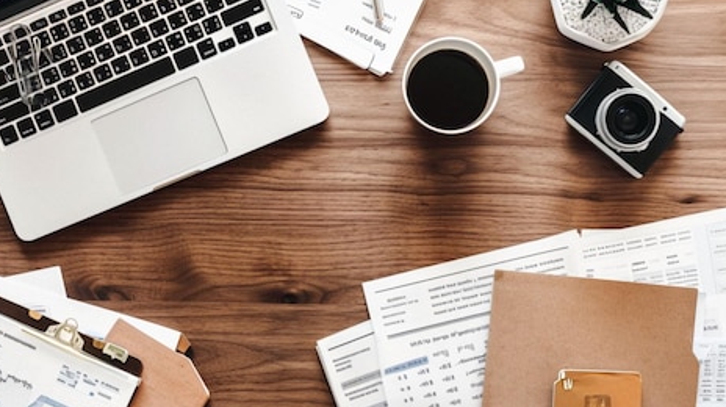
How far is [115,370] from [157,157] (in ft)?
0.71

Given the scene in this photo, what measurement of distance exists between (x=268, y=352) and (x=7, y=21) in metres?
0.42

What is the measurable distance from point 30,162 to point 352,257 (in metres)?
0.34

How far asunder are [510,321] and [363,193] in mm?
196

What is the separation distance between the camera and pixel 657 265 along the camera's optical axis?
0.97m

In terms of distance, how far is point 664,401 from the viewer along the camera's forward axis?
0.95 metres

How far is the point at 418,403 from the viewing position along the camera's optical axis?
3.11 ft

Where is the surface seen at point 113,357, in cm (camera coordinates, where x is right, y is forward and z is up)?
(-25, 92, -15)

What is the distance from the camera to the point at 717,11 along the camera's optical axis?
98 centimetres

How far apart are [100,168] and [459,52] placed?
1.22 ft

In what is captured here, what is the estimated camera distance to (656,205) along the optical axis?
0.97 metres

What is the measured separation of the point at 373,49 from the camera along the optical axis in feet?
3.16

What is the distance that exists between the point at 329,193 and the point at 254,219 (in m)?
0.08

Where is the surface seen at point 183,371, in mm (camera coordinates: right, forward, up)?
(-179, 927, -168)

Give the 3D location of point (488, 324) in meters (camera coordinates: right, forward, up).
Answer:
(0.13, 0.96, -0.12)

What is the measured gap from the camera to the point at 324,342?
0.95 metres

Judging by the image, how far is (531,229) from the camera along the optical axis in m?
0.96

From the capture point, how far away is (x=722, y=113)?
978 mm
